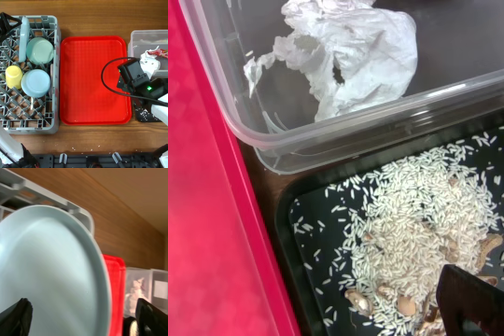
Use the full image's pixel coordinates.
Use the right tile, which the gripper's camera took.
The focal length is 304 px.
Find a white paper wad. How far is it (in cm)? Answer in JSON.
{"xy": [342, 51], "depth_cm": 17.9}
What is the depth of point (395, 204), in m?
0.222
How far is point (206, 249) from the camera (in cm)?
21.4
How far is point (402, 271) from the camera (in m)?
0.213
